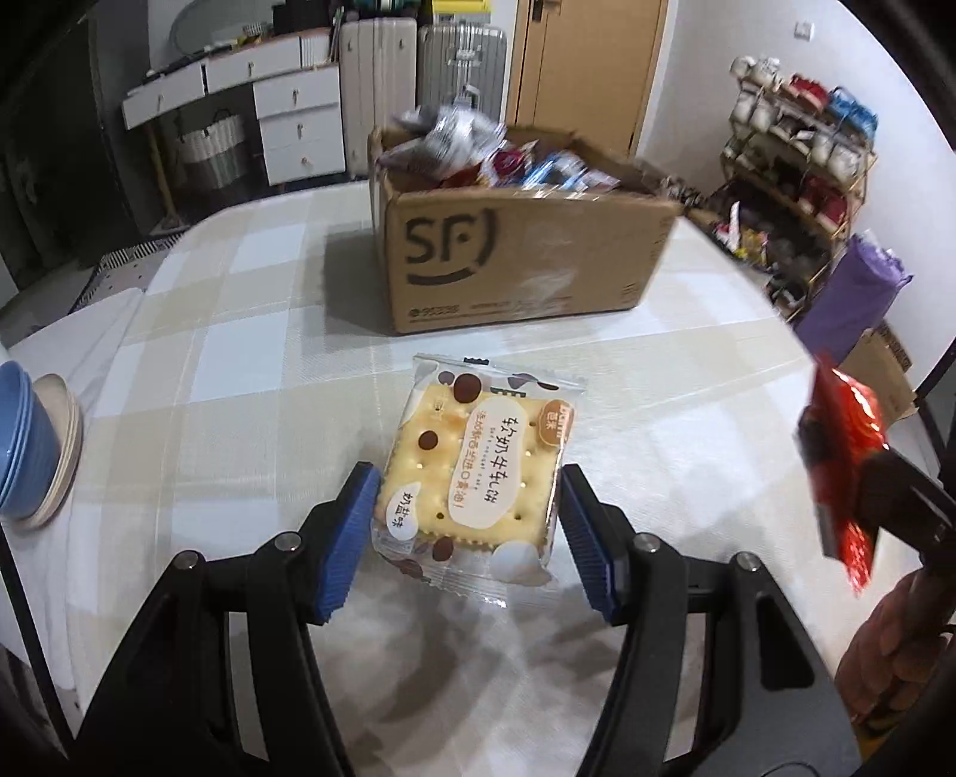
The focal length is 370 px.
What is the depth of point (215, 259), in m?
0.36
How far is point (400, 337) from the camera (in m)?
0.30
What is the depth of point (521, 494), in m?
0.11
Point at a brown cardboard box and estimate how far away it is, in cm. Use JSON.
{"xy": [472, 254], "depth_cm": 23.8}
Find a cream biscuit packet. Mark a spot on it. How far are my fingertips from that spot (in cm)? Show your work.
Where the fingertips would meet: at (475, 468), depth ≈ 13.1 cm
Cream biscuit packet: at (466, 508), depth ≈ 10.9 cm
Forward = object depth - fingertip depth = 10.9 - 13.1 = -2.2 cm
Right of the fingertips ≈ -0.3 cm
Down from the fingertips ≈ 0.8 cm
Straight-line distance = √(forward² + right² + down²) = √((-2.2)² + (-0.3)² + 0.8²) = 2.4 cm
